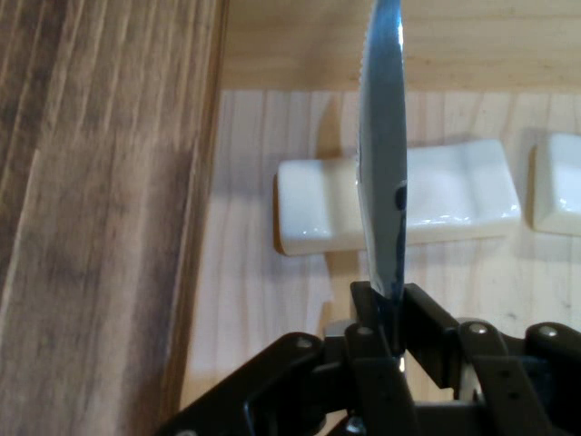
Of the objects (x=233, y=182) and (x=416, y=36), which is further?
(x=233, y=182)

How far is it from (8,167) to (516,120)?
0.223 metres

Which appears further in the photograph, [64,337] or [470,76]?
[470,76]

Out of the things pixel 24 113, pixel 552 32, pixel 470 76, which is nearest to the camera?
pixel 24 113

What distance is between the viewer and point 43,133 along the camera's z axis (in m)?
0.167

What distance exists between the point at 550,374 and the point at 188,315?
9.5 cm

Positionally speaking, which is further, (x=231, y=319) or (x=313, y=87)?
(x=313, y=87)

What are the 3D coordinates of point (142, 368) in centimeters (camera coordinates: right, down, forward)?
(-3.8, 3.9, 14.1)

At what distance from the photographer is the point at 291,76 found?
0.277m

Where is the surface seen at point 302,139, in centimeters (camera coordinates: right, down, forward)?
(0.6, -4.0, 28.0)

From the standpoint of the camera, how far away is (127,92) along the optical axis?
16.9 centimetres

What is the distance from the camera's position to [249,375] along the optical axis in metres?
0.120

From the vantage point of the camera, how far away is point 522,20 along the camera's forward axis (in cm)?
22.7

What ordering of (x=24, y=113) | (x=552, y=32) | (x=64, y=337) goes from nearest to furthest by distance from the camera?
(x=64, y=337)
(x=24, y=113)
(x=552, y=32)

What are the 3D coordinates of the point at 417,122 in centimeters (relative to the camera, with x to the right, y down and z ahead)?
(6.3, -4.8, 27.5)

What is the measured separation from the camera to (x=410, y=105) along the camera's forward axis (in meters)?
0.278

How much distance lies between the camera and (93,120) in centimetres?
16.7

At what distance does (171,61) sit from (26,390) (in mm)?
102

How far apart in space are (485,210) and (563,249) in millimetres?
45

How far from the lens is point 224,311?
0.840 ft

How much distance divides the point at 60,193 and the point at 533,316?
7.76 inches

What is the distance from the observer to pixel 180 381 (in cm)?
15.0

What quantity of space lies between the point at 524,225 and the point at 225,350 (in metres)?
0.148
